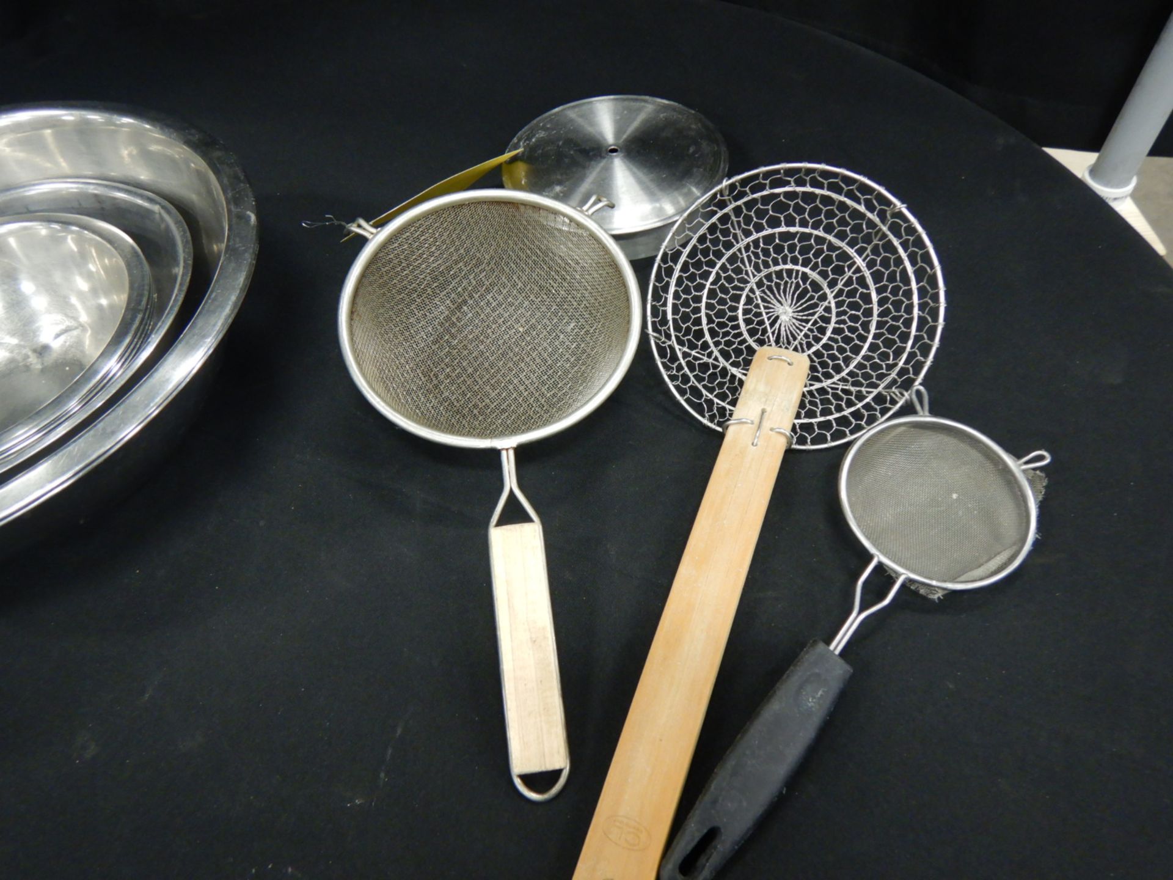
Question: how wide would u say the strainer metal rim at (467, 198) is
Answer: About 19.0 cm.

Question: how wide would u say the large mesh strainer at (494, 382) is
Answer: About 17.1 cm.

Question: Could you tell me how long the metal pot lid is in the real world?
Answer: About 16.1 cm.

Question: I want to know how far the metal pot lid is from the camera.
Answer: About 77.9 cm.

